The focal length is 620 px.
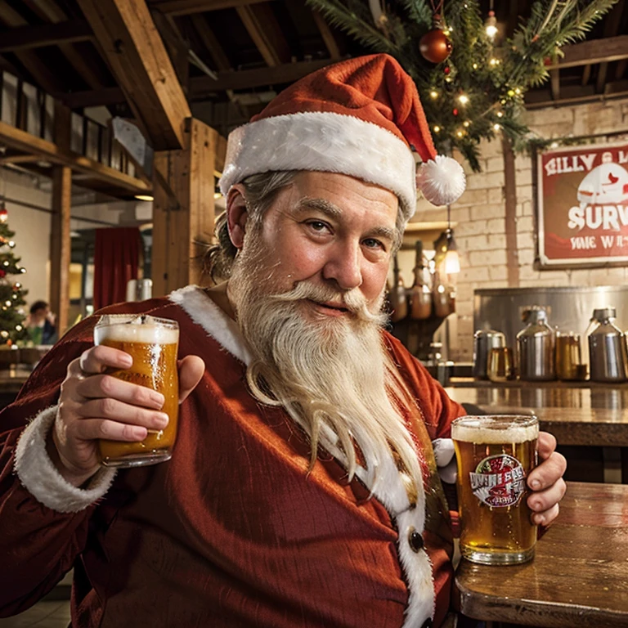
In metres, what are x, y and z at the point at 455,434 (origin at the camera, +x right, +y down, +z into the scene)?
(0.23, 0.20, 1.02)

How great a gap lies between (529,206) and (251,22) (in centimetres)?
314

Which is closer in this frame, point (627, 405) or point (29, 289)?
point (627, 405)

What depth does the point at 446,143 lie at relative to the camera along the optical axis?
409cm

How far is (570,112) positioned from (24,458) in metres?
6.38

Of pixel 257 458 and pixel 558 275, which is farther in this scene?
pixel 558 275

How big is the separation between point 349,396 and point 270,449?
0.79 ft

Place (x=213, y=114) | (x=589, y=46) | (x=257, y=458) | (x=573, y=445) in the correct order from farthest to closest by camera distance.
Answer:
(x=213, y=114)
(x=589, y=46)
(x=573, y=445)
(x=257, y=458)

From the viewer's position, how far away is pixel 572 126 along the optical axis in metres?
6.07

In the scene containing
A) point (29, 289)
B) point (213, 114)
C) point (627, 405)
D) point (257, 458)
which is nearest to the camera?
point (257, 458)

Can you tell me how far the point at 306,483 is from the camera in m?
0.99

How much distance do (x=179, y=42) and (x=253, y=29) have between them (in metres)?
0.65

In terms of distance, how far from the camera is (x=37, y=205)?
32.2 ft

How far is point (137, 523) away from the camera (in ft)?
3.30

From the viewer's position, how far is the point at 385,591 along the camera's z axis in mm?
985

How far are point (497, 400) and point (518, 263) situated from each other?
4.26 m

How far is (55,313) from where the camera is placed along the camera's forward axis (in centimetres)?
729

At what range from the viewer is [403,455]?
1.15m

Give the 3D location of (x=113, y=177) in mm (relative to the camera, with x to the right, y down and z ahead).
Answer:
(-2512, -1714, 7777)

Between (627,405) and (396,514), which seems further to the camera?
(627,405)

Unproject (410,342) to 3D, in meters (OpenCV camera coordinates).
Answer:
(0.90, 0.26, 5.83)

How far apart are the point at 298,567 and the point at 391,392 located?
509 millimetres

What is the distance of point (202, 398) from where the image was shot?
1.06 metres
